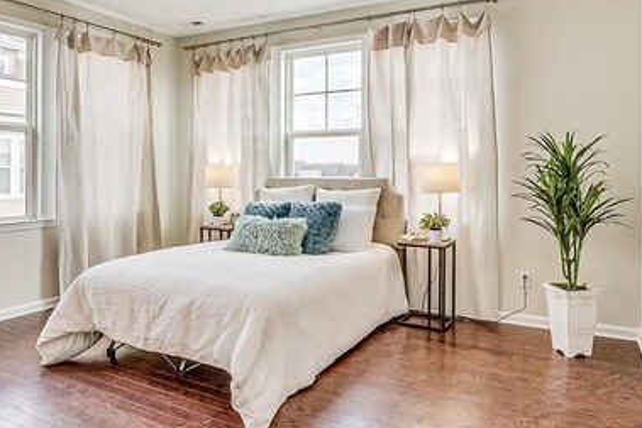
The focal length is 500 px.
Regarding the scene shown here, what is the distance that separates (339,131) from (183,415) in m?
2.84

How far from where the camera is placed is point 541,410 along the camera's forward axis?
2.51 m

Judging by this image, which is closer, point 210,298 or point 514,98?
point 210,298

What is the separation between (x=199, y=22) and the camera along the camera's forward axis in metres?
4.91

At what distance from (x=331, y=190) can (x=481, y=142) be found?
129 centimetres

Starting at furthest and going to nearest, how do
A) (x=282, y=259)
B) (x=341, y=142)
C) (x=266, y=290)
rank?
(x=341, y=142), (x=282, y=259), (x=266, y=290)

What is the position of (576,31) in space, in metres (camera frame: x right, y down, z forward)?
(1.86, -1.33, 3.47)

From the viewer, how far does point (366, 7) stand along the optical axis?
430 centimetres

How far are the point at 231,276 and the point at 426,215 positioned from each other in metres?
1.77

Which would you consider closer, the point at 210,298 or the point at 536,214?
the point at 210,298

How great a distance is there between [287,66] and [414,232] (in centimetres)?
209

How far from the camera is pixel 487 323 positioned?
387 cm

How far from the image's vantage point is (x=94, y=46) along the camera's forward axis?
440 cm

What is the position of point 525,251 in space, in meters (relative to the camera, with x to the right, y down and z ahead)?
(1.56, 0.27, 3.79)

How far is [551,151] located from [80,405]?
3095 millimetres

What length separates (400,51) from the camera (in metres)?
4.09

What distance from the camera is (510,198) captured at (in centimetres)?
381

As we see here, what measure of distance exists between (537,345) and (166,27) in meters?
4.54

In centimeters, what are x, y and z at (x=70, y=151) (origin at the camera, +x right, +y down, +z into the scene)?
(-211, -54, 425)

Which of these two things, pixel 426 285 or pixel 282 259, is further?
pixel 426 285

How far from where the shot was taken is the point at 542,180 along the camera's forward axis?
10.6 feet

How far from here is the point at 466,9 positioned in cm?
384

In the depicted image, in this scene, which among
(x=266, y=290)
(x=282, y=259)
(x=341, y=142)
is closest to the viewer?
(x=266, y=290)
